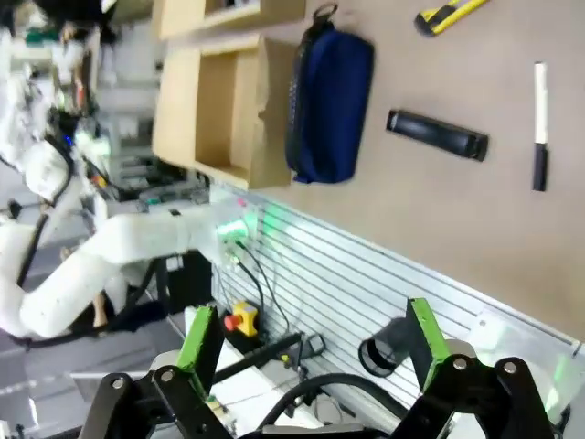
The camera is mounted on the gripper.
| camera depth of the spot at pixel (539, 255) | 1 ft |
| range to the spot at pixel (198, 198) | 9 ft |
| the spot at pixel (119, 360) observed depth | 11 ft |
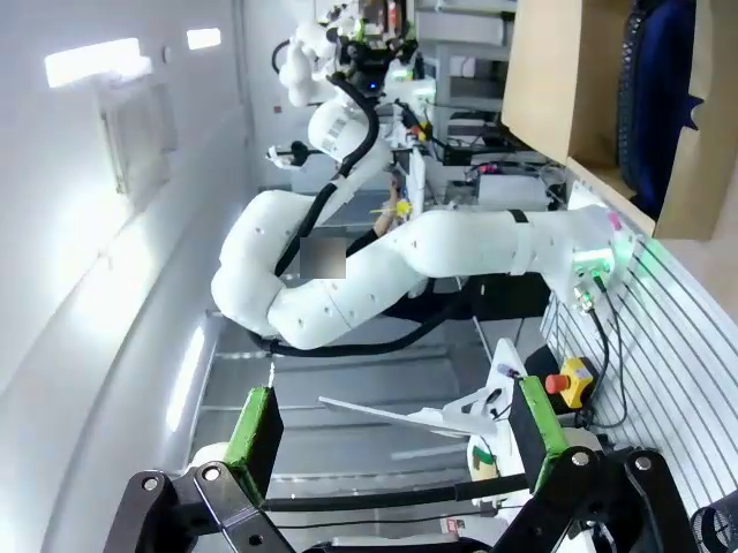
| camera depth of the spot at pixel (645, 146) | 1 ft |
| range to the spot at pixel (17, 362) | 5 ft |
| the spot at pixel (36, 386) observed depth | 5 ft |
